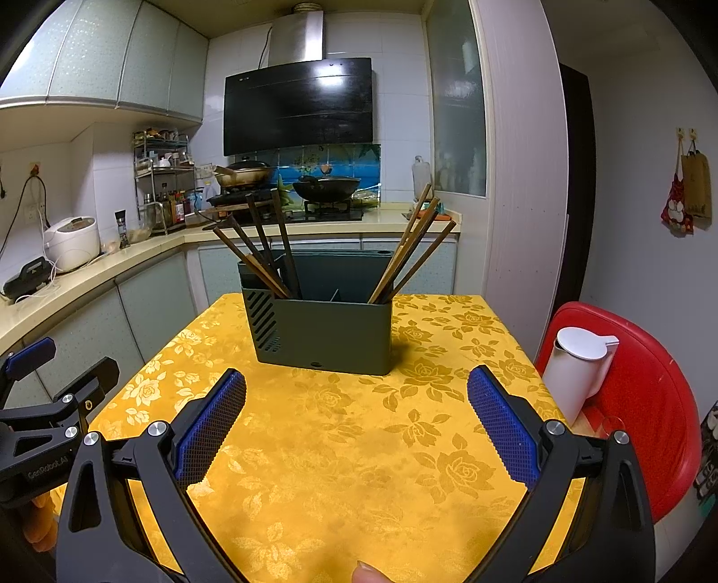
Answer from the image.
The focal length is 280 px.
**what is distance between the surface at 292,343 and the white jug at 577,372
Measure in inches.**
21.9 in.

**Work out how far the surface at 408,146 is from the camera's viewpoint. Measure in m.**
1.388 m.

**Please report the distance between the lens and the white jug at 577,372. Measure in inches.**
16.3 in.

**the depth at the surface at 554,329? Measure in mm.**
635 mm.

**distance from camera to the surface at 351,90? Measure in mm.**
1160 mm.

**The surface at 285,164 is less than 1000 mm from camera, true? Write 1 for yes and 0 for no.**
0

